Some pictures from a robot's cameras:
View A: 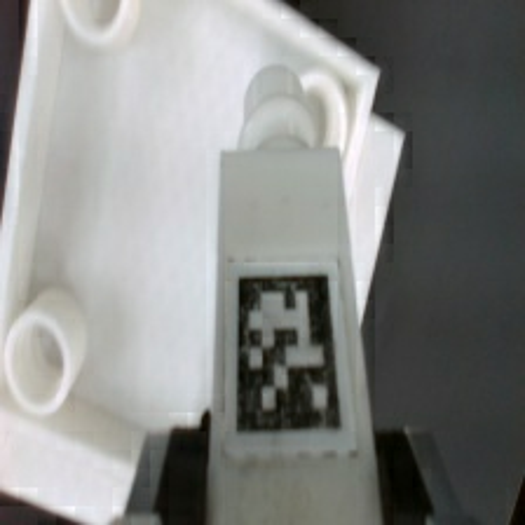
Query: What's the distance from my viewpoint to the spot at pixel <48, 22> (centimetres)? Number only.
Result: 18.0
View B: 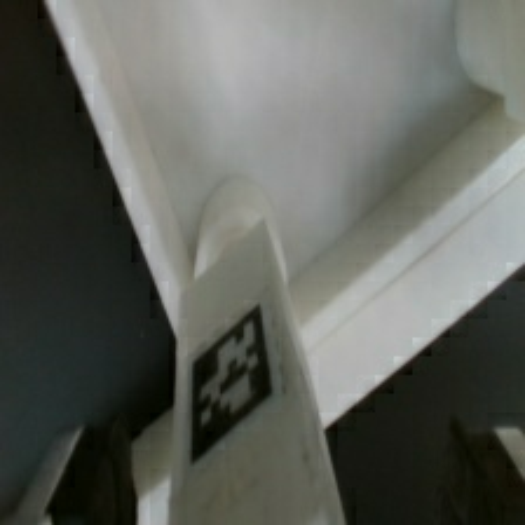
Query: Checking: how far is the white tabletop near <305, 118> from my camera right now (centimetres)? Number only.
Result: 15.0
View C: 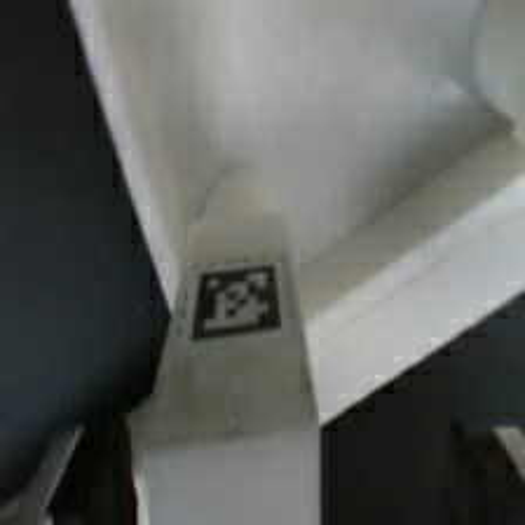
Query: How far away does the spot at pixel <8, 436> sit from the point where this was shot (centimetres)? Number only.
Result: 17.2
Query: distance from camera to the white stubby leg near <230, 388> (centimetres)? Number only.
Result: 7.3
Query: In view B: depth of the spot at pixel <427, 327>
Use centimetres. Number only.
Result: 14.4
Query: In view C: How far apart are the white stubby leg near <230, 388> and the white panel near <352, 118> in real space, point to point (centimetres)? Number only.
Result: 9.6
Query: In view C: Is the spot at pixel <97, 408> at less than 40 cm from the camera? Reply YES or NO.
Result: YES.
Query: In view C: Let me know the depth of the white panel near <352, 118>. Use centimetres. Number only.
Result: 14.7
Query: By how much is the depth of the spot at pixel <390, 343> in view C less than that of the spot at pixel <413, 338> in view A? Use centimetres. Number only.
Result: 10.3
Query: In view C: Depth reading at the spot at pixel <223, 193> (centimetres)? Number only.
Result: 14.5
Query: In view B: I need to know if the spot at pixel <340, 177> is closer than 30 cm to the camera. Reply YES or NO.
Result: YES.
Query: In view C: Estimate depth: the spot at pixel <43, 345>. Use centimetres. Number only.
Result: 16.3
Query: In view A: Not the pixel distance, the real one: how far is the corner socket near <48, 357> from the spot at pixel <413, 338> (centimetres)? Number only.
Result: 22.5
